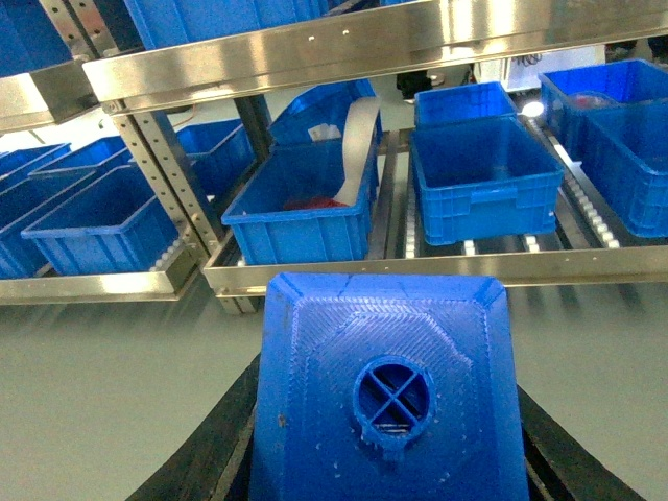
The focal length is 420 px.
Need to know if pixel x=637, y=230 is further from the camera than pixel x=212, y=455. Return a boolean.
True

Give the 3D distance separating pixel x=637, y=230 and pixel x=212, y=455. I need it in millimeters. Just the number.
1153

Need the closer of pixel x=530, y=206 and pixel x=367, y=130 to the camera.
pixel x=530, y=206

Give me the direct distance from pixel x=80, y=262 to pixel x=367, y=130. I need it in millimeters. Just the number.
967

